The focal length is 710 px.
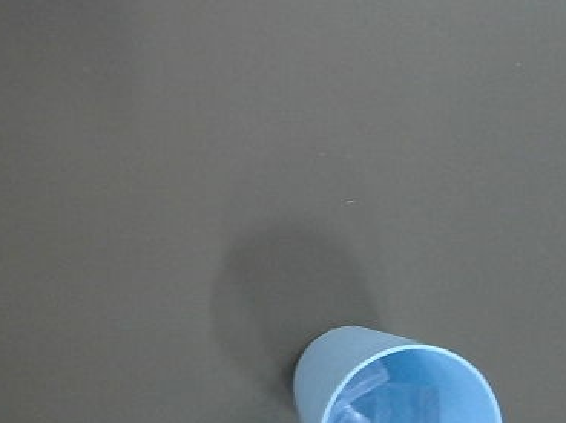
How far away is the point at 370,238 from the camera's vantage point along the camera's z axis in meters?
0.359

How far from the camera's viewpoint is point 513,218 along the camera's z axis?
0.376 meters

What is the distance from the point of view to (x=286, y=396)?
1.163 ft

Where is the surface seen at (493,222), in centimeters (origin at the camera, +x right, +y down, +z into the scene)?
(11.0, 0.6, 37.4)

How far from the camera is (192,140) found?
0.337 metres

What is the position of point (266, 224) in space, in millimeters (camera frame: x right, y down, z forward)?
(-8, 6, 347)

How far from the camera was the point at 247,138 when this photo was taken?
0.342m

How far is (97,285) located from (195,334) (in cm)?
5.1

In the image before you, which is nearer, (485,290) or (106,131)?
(106,131)

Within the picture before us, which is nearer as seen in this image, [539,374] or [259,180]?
[259,180]

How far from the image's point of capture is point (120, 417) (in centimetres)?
33.7

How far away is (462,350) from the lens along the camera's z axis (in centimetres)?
37.4

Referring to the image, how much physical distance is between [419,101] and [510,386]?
0.515 feet

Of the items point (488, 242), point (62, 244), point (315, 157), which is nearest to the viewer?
point (62, 244)

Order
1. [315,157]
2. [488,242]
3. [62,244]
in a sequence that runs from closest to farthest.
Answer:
[62,244] → [315,157] → [488,242]

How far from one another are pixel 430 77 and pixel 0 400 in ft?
0.839

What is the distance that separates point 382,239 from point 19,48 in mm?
195

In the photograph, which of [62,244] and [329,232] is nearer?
[62,244]

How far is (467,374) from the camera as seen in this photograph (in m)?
0.294

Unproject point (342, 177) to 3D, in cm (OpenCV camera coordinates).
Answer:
(3.0, -1.7, 35.4)

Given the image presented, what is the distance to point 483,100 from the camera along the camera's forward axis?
14.53 inches

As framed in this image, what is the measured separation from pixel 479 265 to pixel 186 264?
0.497 feet

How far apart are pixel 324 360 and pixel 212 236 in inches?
3.07
